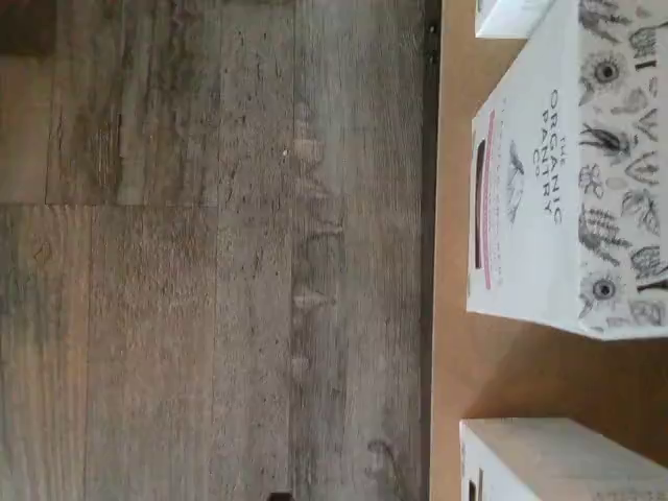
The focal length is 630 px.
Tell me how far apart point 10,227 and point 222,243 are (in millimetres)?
150

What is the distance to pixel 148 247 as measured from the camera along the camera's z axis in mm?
453

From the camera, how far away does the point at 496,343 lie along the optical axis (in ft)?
1.26

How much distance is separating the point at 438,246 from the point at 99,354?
251 mm

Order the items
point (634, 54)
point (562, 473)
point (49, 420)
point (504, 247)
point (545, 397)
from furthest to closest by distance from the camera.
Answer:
point (49, 420) → point (545, 397) → point (504, 247) → point (562, 473) → point (634, 54)

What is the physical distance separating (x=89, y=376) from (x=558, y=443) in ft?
1.04

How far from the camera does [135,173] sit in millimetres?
456

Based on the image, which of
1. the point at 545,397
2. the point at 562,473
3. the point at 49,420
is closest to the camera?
the point at 562,473

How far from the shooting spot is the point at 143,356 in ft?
1.48

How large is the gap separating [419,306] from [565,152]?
251 millimetres

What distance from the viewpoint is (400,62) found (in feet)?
1.53

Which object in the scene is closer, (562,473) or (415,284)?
(562,473)

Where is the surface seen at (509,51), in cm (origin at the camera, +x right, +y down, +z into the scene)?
(10.3, -13.0, 39.3)

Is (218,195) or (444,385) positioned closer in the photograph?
(444,385)

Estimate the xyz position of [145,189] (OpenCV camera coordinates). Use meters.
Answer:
(-0.142, -0.052, 0.455)

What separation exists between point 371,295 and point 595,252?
0.857 ft

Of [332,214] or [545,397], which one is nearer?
[545,397]

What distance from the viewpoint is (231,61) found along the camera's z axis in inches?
18.20

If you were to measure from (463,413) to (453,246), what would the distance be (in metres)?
0.10

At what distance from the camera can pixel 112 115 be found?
45.8 centimetres

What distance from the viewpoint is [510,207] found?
280 mm

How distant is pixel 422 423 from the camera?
45.4 centimetres

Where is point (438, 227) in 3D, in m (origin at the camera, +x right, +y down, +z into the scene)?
(0.060, -0.022, 0.394)
